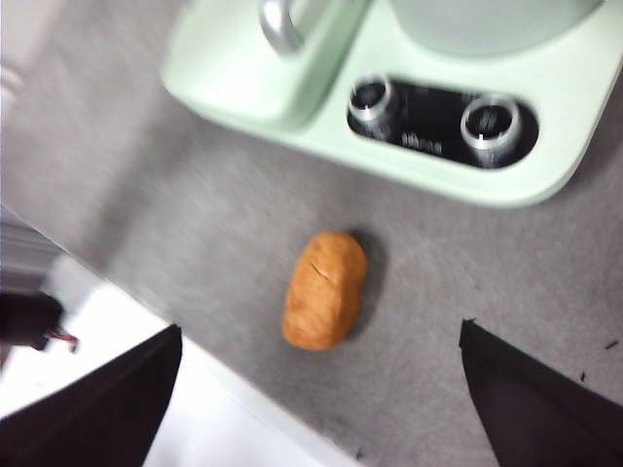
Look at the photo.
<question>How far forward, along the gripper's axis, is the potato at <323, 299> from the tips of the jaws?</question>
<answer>0.173 m</answer>
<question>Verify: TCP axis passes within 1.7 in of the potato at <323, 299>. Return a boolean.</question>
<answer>False</answer>
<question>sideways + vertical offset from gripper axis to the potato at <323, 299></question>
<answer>Right: 0.003 m, then down: 0.087 m</answer>
